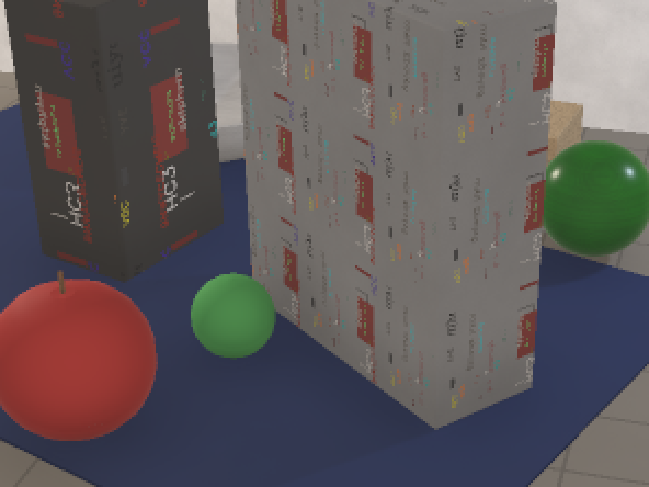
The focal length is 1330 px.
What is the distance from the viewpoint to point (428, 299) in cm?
59.4

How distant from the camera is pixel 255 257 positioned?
0.726m

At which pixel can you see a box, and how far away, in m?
(117, 108), 0.717 m

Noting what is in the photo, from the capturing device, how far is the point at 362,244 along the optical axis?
629 mm

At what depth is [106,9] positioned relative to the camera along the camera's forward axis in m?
0.693

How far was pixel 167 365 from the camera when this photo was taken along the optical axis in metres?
0.678

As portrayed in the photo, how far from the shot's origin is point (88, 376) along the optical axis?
0.582 meters

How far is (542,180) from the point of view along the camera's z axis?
59.8 centimetres

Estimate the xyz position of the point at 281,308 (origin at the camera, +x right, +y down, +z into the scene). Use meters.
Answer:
(-0.023, 0.035, 0.717)

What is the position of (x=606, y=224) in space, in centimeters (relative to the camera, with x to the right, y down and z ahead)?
(15.5, -1.0, 73.3)

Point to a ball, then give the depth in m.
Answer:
(597, 198), 0.730 m

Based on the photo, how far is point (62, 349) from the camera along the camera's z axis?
22.86 inches
